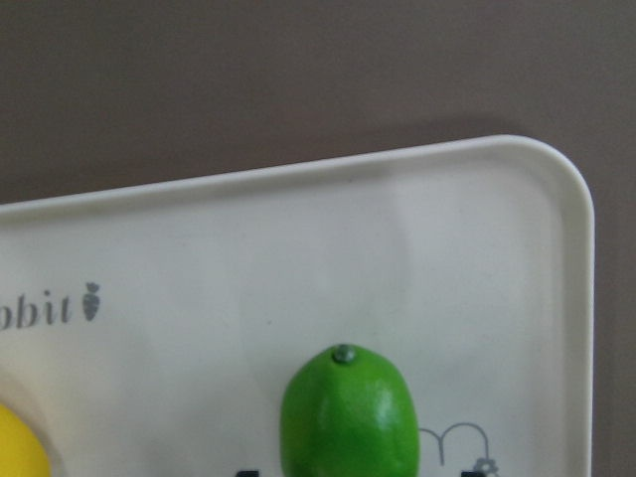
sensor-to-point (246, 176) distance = 6.8 in.
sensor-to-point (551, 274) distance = 7.1 in.
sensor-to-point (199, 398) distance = 7.8 in.
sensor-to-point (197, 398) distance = 7.8 in.
